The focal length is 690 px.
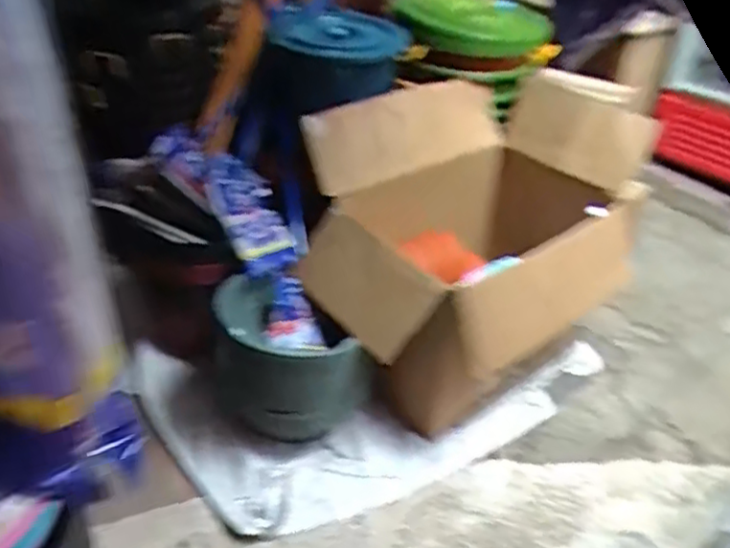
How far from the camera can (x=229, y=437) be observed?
1719 millimetres

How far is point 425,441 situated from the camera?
5.731 ft

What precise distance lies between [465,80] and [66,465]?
171.7 centimetres

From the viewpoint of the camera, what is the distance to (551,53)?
1.93 meters

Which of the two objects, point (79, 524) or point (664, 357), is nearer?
point (79, 524)

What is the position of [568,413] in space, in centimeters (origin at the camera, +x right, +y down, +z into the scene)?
(54.9, 37.6, 187.2)

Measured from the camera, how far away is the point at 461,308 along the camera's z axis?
1.50 m

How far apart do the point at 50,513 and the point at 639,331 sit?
1.69 metres

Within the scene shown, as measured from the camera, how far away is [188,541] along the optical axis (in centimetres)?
153.1

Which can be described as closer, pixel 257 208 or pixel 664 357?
pixel 257 208

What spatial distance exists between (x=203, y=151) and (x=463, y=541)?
1.12 m

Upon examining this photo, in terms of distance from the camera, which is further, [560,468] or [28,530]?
[560,468]

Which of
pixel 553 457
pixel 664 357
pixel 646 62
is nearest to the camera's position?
pixel 553 457

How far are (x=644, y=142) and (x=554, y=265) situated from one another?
1.385ft

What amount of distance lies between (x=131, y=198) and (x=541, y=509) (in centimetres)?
124.7

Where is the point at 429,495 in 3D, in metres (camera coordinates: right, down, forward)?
(0.154, 0.530, 1.657)

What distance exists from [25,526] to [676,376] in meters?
1.68

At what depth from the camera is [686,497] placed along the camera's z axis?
5.527 feet

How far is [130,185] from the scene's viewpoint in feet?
5.52

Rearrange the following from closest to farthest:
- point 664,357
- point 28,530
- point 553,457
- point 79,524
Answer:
1. point 28,530
2. point 79,524
3. point 553,457
4. point 664,357

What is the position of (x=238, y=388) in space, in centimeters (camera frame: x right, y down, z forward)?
(-30.4, 27.4, 166.3)

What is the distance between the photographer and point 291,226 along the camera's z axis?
176.3cm

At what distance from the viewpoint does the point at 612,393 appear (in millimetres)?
1921
